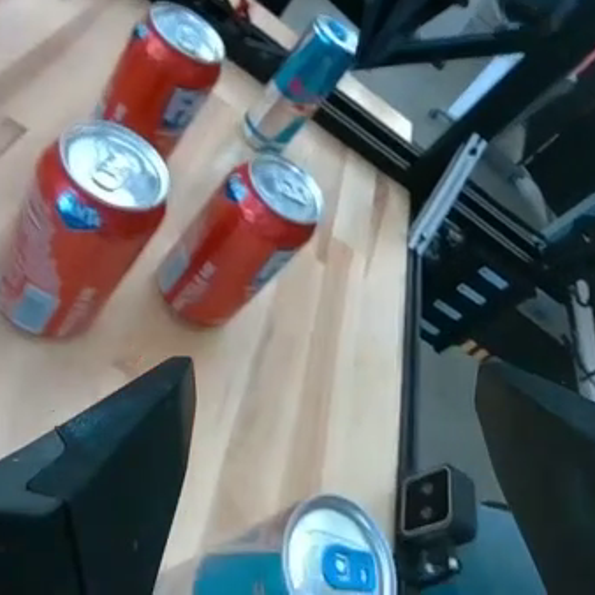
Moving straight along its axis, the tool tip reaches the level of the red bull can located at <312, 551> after 0.065 metres.
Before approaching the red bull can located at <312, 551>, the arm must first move 0.000 metres to the left and 0.108 metres down.
